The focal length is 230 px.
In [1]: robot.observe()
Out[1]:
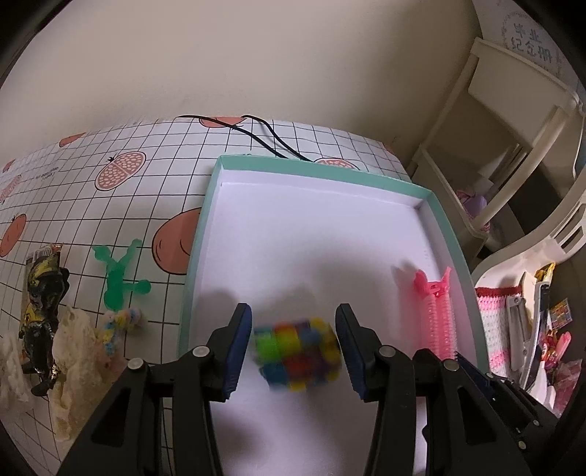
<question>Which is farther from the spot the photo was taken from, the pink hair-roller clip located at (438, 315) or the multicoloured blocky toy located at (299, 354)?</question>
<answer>the pink hair-roller clip</answer>
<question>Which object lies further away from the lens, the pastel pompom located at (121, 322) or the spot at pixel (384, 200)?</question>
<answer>the spot at pixel (384, 200)</answer>
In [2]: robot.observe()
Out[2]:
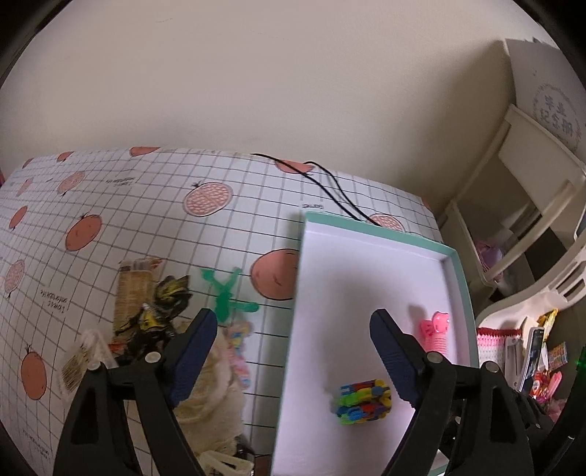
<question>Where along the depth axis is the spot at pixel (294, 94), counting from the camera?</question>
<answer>~303 mm</answer>
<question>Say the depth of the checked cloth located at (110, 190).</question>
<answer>~264 mm</answer>
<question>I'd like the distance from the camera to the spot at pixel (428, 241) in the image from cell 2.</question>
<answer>~270 mm</answer>
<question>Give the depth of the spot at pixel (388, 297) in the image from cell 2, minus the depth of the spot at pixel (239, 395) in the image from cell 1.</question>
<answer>126 mm</answer>
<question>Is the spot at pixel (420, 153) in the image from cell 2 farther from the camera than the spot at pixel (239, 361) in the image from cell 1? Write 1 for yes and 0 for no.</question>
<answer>1</answer>
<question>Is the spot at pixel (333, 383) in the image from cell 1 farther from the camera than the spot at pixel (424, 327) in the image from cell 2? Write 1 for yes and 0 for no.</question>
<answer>0</answer>
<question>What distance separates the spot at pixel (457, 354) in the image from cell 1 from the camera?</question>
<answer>~125 mm</answer>
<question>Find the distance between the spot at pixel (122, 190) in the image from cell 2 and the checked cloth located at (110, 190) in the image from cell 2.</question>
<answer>~27 mm</answer>
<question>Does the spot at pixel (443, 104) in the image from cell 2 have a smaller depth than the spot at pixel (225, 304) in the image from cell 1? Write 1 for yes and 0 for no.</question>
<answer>0</answer>
